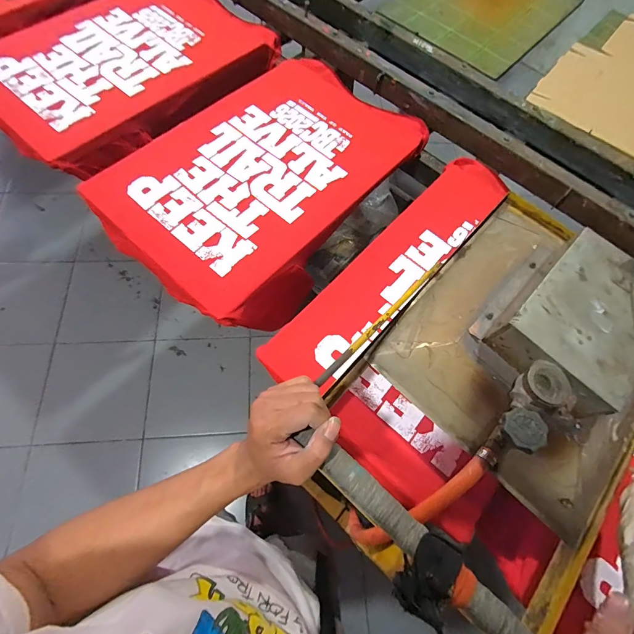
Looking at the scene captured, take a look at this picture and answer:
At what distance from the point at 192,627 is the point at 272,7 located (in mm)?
1233

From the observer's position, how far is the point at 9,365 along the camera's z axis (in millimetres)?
1392

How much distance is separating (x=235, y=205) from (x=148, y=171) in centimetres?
18.4

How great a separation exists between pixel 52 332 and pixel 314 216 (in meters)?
1.37

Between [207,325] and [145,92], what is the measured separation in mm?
930

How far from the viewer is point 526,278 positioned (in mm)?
513

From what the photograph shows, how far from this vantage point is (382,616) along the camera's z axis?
1180 millimetres

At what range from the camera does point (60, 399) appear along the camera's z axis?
4.588ft

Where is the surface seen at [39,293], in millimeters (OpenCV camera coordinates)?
(-1194, -99, 1503)

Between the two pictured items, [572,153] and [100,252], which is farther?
[100,252]

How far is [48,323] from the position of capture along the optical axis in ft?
4.82

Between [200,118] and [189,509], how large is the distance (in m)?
0.76

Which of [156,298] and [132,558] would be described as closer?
[132,558]

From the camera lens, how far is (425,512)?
0.37m

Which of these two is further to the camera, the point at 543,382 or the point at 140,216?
the point at 140,216

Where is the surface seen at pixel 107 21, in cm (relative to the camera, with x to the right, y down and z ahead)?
(-51.5, -72.6, 86.0)

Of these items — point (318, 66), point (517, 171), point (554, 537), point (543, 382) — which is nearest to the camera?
point (543, 382)

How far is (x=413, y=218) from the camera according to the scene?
700 mm

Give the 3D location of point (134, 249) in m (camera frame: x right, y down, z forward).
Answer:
(-0.339, -0.126, 0.651)

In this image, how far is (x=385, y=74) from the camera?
80.7cm

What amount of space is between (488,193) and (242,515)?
131.1cm

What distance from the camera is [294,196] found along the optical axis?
2.310 ft

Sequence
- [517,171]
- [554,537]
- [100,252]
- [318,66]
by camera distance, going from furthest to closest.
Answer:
[100,252] → [318,66] → [517,171] → [554,537]
